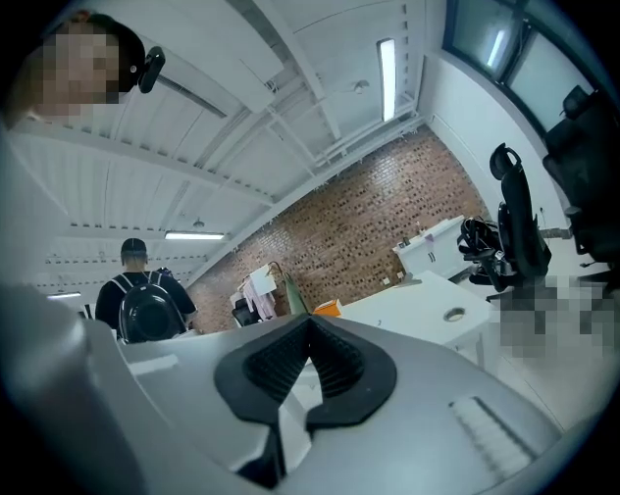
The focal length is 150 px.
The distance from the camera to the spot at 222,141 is 1.4 meters.
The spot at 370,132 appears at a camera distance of 1.9 meters.
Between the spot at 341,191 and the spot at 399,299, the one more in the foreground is the spot at 399,299.
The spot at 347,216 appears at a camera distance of 2.4 meters.
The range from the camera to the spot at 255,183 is 2.5 meters.
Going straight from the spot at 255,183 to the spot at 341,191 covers 1.6 meters.
